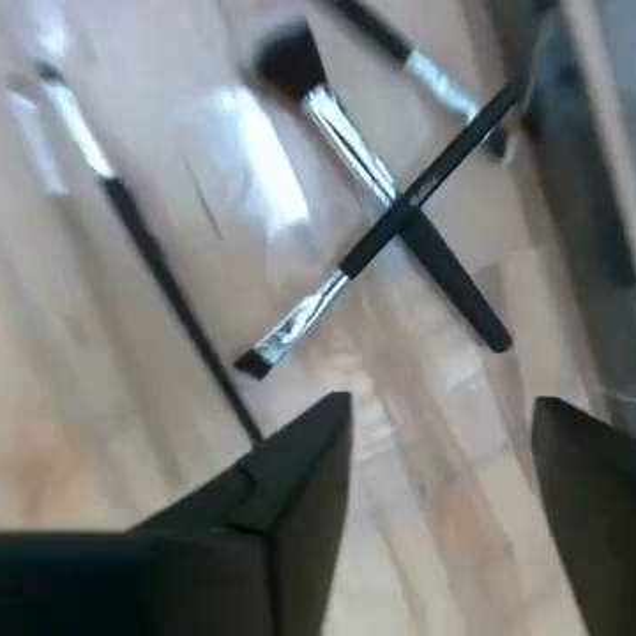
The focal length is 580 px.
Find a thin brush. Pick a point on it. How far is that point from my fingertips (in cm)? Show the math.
Where the fingertips would meet: at (445, 419), depth ≈ 10.9 cm
Thin brush: at (262, 355), depth ≈ 21.0 cm
Ahead = object depth - fingertip depth = 21.0 - 10.9 = 10.1 cm
Right of the fingertips ≈ -5.7 cm
Down from the fingertips ≈ -0.6 cm
Total distance = √(ahead² + right² + down²) = √(10.1² + (-5.7)² + (-0.6)²) = 11.6 cm
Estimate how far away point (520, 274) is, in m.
0.235
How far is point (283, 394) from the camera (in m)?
0.216
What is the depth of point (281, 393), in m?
0.216
